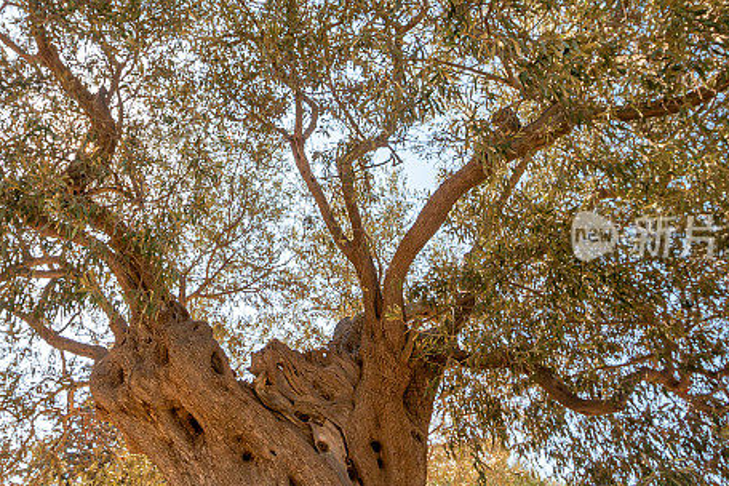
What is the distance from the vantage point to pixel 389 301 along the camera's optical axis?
6.69m

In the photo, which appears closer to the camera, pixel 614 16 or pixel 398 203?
pixel 614 16

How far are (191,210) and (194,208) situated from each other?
0.12ft

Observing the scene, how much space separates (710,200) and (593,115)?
1.48m

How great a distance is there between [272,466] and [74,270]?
275cm

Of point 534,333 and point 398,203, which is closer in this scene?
point 534,333

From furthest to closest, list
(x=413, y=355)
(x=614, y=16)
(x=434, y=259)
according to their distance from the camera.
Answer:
(x=434, y=259) > (x=413, y=355) > (x=614, y=16)

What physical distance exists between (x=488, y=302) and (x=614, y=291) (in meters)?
1.22

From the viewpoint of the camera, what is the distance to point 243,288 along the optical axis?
380 inches

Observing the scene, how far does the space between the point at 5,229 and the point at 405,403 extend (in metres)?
4.76

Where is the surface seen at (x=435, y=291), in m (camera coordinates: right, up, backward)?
(0.78, -0.56, -6.91)

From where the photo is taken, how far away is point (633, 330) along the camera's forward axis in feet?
21.7

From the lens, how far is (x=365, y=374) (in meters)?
6.81

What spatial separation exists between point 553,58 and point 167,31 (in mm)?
4456

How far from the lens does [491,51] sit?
4724 mm

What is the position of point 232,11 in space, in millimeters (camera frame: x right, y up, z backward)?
(-1516, 2622, -6400)

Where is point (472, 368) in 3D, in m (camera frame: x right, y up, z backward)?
(1.15, -1.39, -6.71)

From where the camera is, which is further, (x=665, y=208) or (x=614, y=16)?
(x=665, y=208)

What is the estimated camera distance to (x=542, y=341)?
19.9 feet

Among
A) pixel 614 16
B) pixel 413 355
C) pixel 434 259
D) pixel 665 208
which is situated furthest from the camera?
pixel 434 259

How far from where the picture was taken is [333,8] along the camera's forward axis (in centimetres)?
610

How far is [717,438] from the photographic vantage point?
5.94 metres

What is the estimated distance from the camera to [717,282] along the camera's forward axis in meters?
6.38
